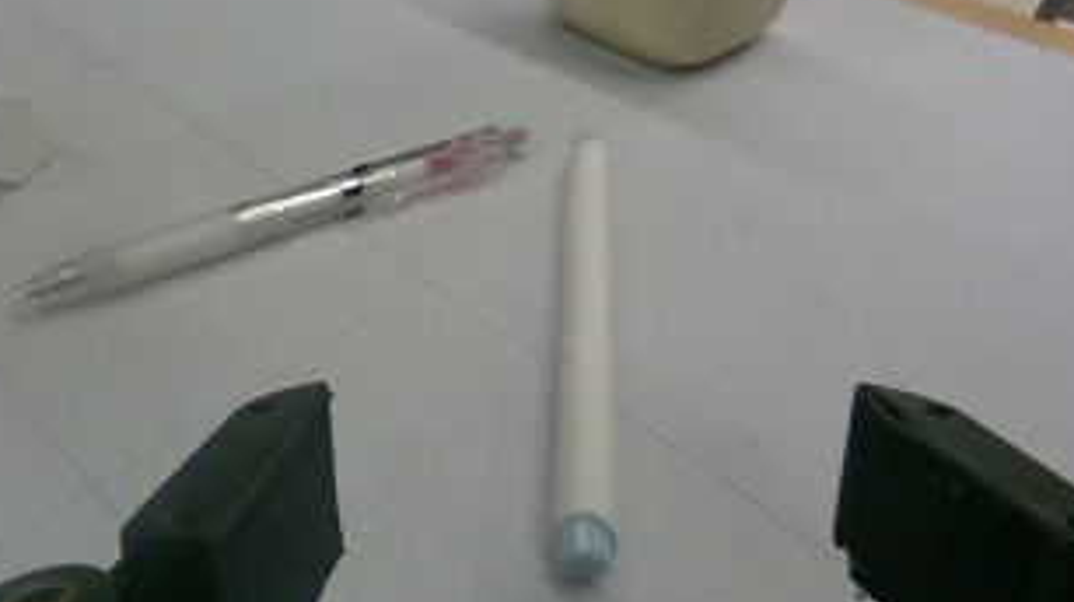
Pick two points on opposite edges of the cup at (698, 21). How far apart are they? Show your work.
Actual size ≈ 8.1 cm
Opposite edges: (564, 21), (771, 21)
Size in the image = 771 − 564 = 207 px
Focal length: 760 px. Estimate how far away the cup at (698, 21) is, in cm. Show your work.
Depth = focal length × actual size ÷ size in the image = 760 × 8.1 ÷ 207 = 29.7 cm
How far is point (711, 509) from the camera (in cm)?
16.0
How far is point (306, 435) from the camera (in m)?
0.09
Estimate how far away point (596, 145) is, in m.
0.23
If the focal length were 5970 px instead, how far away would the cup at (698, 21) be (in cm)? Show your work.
Depth = focal length × actual size ÷ size in the image = 5970 × 8.1 ÷ 207 = 233.6 cm
